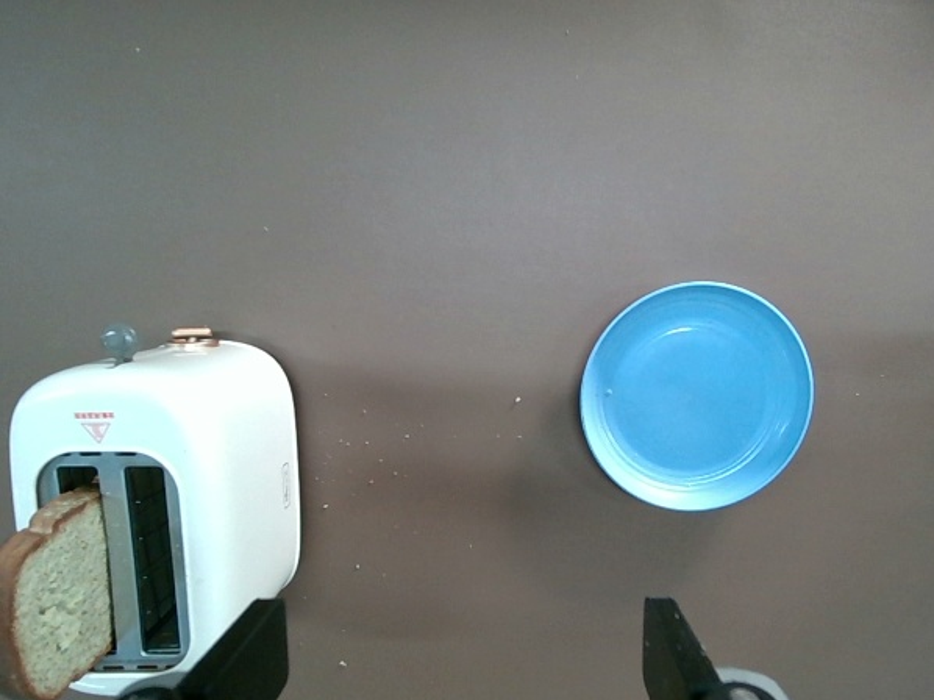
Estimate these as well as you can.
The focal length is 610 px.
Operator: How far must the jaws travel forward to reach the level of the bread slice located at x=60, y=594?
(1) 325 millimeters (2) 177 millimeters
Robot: 2
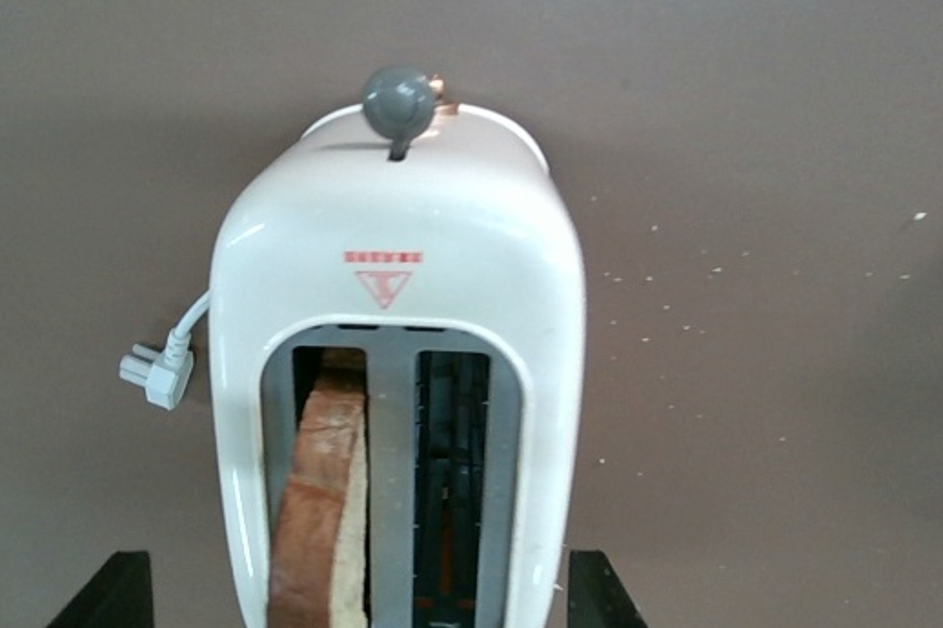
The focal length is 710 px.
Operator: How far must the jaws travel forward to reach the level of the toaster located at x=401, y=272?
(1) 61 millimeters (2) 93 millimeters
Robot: 1
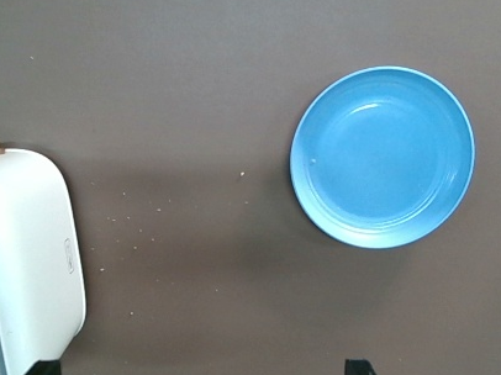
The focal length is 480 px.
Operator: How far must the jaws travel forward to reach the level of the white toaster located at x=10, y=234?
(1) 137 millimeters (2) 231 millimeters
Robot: 2
